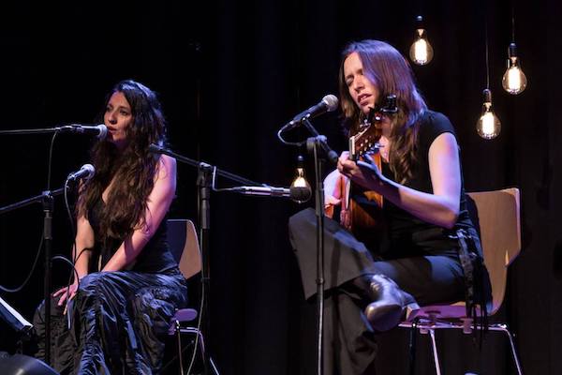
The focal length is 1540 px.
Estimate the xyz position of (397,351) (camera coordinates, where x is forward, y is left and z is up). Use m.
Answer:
(9.01, -0.68, -0.95)

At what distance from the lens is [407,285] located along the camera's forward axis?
5.58 meters

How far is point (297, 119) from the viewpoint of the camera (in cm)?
545

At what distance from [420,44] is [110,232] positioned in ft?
6.30

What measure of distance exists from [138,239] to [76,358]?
120 cm

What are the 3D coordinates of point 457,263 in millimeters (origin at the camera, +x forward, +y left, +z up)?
(5836, -667, -288)

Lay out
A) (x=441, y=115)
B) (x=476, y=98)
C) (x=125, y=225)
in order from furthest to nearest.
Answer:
1. (x=476, y=98)
2. (x=125, y=225)
3. (x=441, y=115)

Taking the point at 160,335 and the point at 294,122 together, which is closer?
the point at 294,122

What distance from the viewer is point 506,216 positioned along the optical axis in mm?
7191

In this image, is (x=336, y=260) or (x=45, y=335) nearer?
(x=336, y=260)

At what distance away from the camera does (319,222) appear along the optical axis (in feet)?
16.7

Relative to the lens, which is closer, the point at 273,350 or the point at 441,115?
the point at 441,115

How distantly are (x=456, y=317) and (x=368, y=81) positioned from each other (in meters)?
1.15

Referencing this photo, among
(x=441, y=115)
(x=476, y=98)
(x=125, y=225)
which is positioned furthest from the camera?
(x=476, y=98)

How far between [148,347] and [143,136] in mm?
1509

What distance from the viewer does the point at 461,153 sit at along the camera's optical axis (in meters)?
8.81

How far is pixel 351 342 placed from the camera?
5004 millimetres

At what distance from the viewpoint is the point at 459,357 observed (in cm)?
870

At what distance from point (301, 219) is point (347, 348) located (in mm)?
585

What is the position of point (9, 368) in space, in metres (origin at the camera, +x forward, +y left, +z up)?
(5.52, 0.97, -0.65)

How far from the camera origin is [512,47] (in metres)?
7.92

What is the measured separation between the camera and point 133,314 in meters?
6.72

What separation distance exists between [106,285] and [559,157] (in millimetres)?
2958
